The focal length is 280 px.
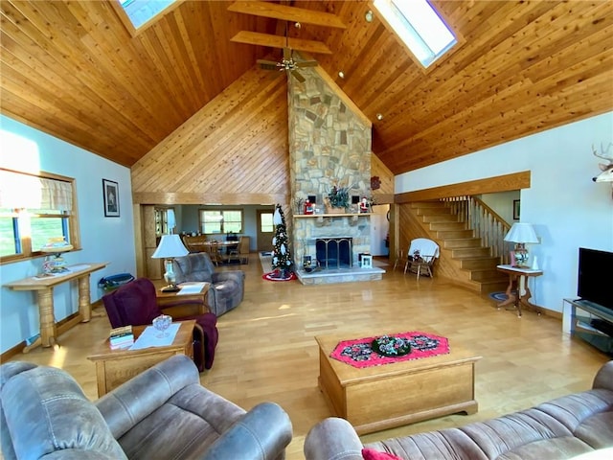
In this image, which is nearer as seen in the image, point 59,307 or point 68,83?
point 68,83

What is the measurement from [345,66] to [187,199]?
457 centimetres

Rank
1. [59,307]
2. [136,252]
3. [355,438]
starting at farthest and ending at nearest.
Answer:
[136,252] → [59,307] → [355,438]

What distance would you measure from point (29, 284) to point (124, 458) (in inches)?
128

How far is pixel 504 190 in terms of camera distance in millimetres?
4707

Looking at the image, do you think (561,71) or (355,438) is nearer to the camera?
(355,438)

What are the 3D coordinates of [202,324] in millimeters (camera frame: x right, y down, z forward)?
(-1033, 938, 2770)

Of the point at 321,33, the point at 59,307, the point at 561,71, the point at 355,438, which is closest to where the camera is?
the point at 355,438

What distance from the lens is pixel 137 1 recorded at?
10.5ft

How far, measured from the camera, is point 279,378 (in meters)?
2.59

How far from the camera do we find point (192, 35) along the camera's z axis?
13.7 feet

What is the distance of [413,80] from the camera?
4.64 meters

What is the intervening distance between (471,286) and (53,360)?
6517mm

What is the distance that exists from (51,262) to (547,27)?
6.27m

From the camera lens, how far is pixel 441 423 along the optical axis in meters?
2.00

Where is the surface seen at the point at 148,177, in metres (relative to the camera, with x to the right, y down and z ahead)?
(-3.67, -1.22, 6.48)

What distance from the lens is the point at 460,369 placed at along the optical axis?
6.63ft

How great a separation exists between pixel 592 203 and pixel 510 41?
2244 mm

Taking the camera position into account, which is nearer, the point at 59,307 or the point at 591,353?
the point at 591,353

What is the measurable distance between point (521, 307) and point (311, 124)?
5.26 meters

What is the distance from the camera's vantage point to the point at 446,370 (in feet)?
6.55

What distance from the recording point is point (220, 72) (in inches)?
227

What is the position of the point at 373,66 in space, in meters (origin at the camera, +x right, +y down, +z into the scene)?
(1.19, -2.93, 5.00)
